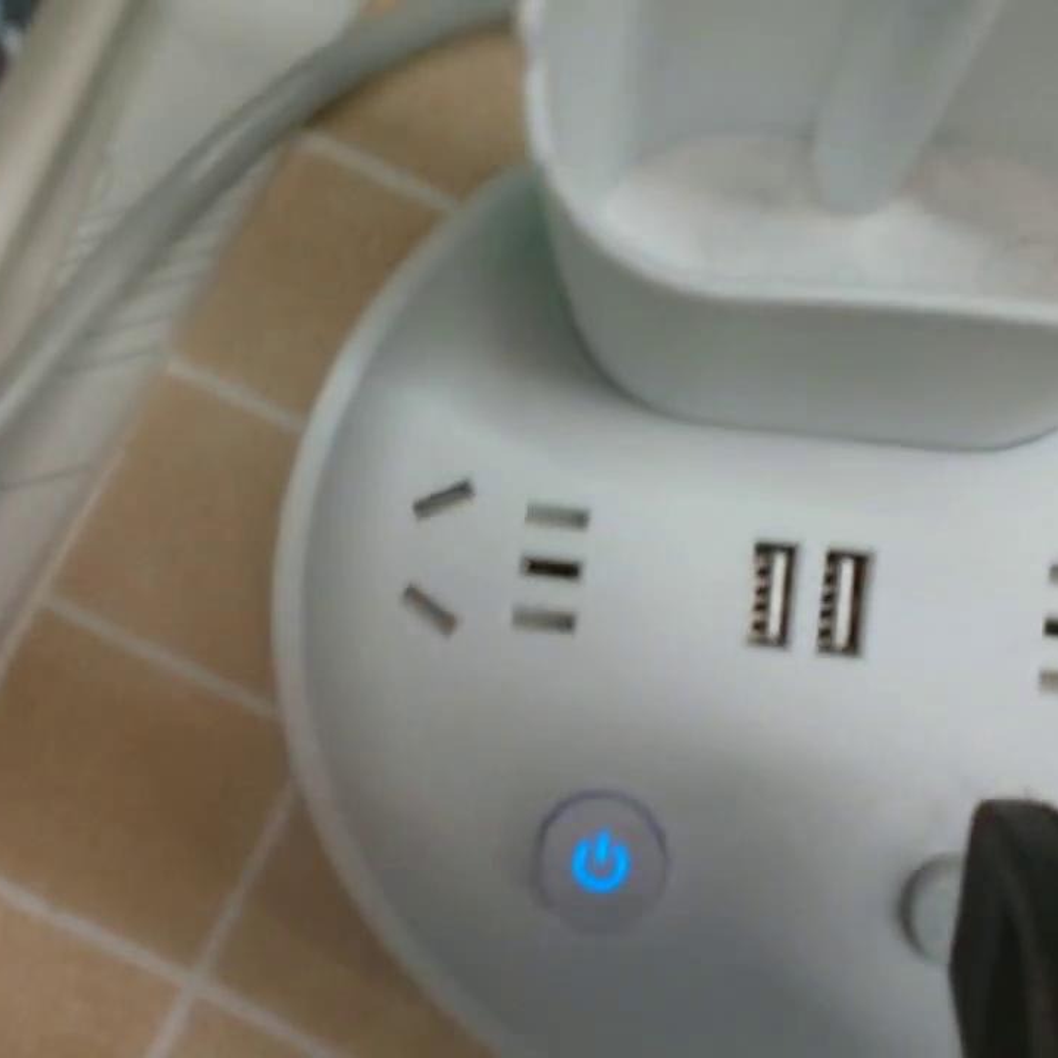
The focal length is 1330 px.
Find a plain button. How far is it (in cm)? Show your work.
Location: (930, 904)
Opposite edges: (922, 955), (934, 855)
Apparent span = sqrt((934 - 922)**2 + (955 - 855)**2) = 101 px
True span ~ 1.1 cm
Distance from the camera = focal length * true span / apparent span = 1330 * 1.1 / 101 = 14.5 cm
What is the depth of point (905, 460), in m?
0.156
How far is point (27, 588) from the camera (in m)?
0.188
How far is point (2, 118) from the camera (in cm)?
16.1
